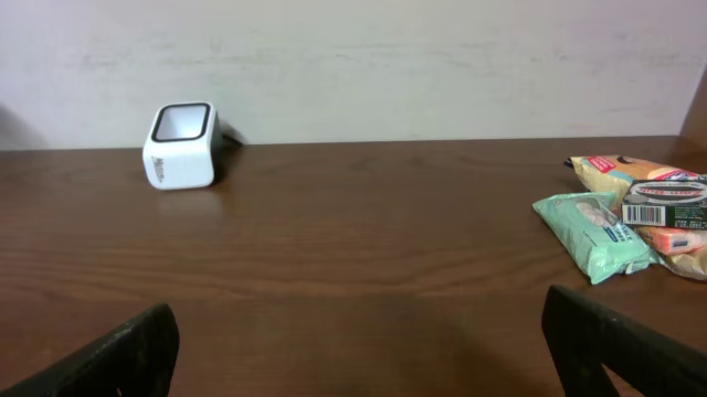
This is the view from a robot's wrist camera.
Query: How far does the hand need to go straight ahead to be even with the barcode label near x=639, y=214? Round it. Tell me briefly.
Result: 22 cm ahead.
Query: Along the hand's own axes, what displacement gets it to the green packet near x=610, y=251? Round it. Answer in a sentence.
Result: In the end effector's frame, the offset from the fingertips to the green packet near x=610, y=251 is 23 cm right, 11 cm down and 20 cm forward.
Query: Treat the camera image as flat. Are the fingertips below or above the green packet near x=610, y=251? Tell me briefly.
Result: In the camera image, the fingertips are below the green packet near x=610, y=251.
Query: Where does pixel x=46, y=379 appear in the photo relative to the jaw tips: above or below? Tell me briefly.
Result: Pixel x=46, y=379 appears below the jaw tips in the photo.
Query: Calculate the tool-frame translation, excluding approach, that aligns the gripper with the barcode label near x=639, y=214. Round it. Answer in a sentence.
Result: The gripper should go 27 cm right and 8 cm down.
